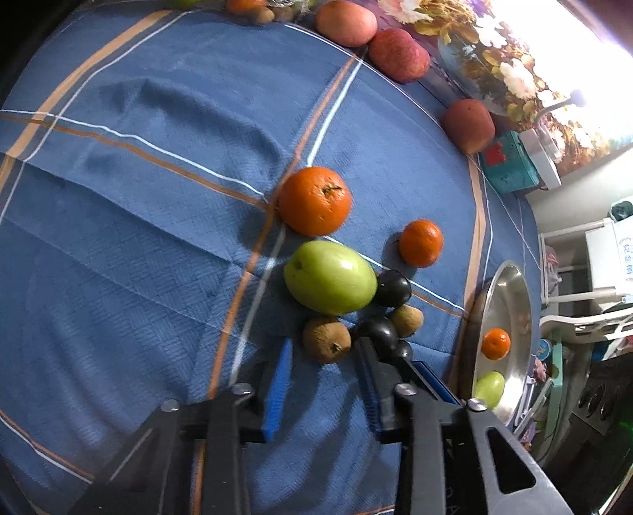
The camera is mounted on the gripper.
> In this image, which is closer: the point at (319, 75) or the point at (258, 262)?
The point at (258, 262).
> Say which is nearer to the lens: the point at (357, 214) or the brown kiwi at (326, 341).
The brown kiwi at (326, 341).
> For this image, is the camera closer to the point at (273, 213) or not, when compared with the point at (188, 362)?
No.
